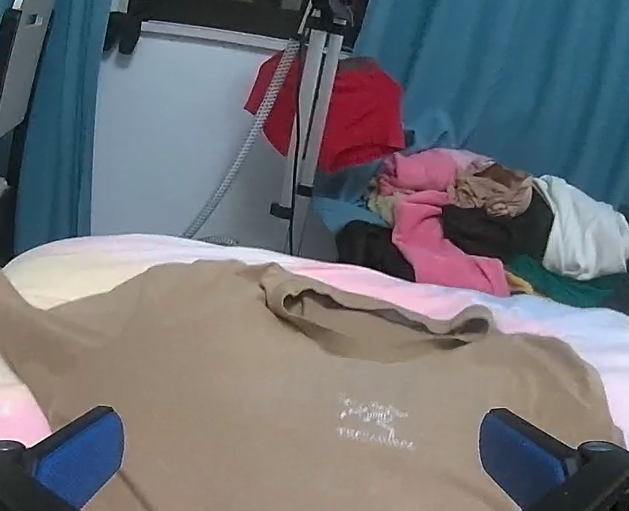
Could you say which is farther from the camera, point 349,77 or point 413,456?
point 349,77

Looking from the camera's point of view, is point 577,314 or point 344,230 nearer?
point 577,314

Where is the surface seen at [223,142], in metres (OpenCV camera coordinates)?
(-0.272, -0.341, 1.625)

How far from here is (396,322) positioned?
0.57 metres

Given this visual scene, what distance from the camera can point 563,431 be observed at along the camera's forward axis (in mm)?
431

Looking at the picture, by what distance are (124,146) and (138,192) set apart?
0.15m

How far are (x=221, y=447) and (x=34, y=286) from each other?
0.906 ft

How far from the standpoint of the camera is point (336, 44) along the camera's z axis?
1190mm

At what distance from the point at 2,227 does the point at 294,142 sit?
870mm

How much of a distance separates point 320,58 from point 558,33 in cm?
88.0

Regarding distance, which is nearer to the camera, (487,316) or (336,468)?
(336,468)

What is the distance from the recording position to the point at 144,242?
0.60 m

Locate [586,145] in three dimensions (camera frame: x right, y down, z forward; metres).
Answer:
(0.858, -0.351, 1.578)

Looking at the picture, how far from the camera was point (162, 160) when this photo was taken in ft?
5.39

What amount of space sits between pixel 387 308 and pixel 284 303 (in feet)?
0.41

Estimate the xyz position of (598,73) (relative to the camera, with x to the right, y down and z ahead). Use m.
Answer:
(0.883, -0.572, 1.498)

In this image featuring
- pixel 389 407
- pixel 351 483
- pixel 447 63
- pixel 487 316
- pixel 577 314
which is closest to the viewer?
pixel 351 483

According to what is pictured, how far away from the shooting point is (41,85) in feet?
4.71

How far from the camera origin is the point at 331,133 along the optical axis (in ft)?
4.24

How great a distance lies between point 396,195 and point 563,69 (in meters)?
0.70

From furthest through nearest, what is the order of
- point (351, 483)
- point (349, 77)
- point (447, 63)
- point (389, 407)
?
point (447, 63)
point (349, 77)
point (389, 407)
point (351, 483)

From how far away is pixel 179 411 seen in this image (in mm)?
371

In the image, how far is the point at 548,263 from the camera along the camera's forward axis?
47.95 inches
